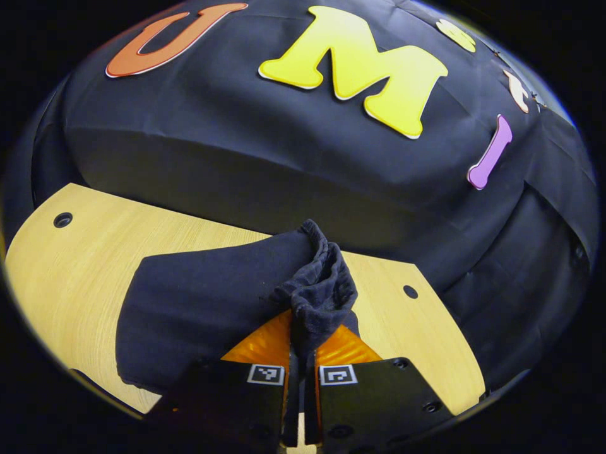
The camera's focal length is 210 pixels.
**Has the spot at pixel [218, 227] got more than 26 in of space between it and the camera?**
No.

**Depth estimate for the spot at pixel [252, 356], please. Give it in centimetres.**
About 7.4 cm.

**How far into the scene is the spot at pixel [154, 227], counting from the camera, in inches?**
About 13.2 in.

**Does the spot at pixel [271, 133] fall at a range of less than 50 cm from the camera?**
Yes.

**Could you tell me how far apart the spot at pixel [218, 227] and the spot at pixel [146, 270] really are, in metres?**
About 0.216 m.

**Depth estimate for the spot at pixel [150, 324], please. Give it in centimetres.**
About 13.6 cm.

